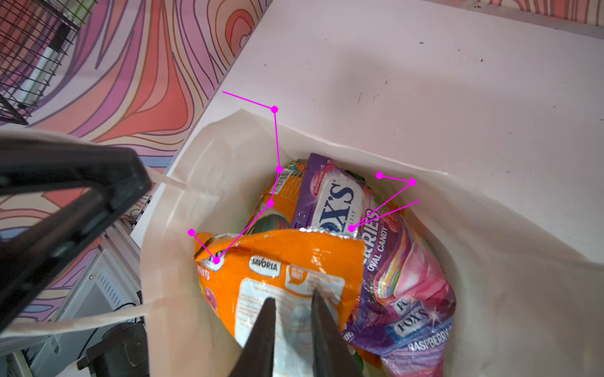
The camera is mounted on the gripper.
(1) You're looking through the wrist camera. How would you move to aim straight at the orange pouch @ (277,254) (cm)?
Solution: left: 0.5 and up: 0.9
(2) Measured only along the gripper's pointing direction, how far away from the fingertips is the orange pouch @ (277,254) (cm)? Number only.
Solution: 2.1
